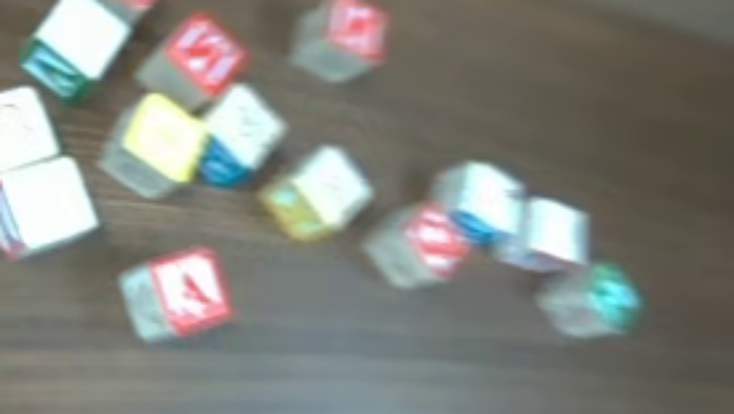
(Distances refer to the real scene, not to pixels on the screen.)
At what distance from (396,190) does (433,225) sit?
4.0cm

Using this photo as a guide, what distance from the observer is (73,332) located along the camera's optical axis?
0.337 metres

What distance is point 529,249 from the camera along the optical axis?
18.92 inches

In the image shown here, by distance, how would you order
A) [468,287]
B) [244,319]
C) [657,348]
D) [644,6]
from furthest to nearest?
[644,6]
[657,348]
[468,287]
[244,319]

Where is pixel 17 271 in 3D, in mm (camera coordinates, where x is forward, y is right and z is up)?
(329, -140, -26)

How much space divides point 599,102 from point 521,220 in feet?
0.455

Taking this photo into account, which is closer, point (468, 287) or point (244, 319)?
point (244, 319)

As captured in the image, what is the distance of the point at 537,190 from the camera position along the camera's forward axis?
1.751ft

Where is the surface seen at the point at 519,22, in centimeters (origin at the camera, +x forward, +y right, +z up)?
(56.0, 8.9, 11.2)

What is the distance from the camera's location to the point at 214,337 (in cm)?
37.7

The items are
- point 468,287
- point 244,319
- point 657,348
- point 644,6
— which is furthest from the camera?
point 644,6

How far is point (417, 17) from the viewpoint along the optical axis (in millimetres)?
507

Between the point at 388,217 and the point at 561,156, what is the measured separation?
5.80 inches

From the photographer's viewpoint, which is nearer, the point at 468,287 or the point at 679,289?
the point at 468,287

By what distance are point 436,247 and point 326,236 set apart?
0.172 feet

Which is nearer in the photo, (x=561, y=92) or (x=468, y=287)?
(x=468, y=287)

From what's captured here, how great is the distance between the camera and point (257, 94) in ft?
1.391

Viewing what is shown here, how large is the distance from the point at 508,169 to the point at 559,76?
0.282ft

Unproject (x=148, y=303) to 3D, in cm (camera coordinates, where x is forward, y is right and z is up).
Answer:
(34.2, -8.9, -3.9)

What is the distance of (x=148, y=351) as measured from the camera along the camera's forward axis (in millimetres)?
356

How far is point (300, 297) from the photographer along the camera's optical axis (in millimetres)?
411

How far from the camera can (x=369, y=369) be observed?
42.6 cm

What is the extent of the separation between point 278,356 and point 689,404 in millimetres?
297
